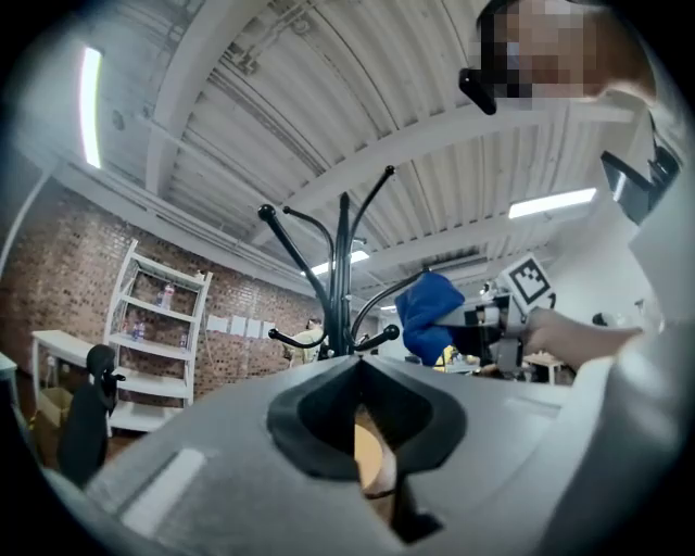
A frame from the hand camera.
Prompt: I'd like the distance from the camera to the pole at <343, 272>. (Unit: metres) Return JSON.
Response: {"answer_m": 0.31}

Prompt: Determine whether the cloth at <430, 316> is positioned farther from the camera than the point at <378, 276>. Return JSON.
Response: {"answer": false}

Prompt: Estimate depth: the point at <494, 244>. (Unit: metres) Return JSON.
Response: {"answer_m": 2.45}

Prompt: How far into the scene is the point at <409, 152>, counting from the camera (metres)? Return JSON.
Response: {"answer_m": 1.04}

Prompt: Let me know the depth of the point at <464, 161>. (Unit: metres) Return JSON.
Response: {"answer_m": 1.23}

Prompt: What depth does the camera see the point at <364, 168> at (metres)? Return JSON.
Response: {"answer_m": 1.20}

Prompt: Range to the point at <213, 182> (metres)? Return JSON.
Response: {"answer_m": 1.41}

